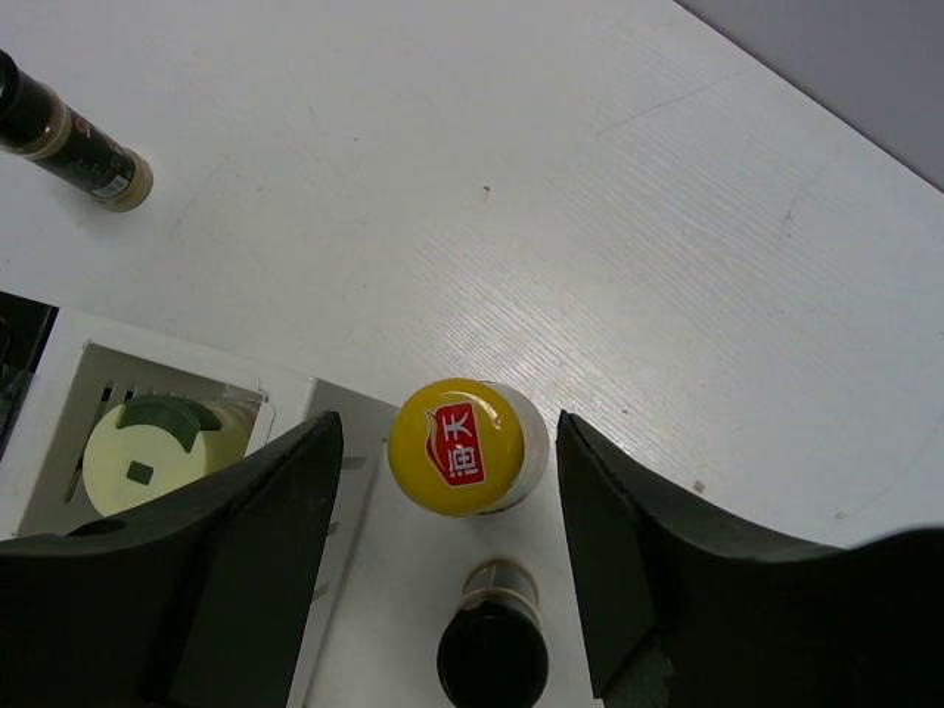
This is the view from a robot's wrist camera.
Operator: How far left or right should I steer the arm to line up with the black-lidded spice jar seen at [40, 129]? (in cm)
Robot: left by 21.1 cm
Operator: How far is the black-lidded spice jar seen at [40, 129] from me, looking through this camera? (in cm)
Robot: 28.6 cm
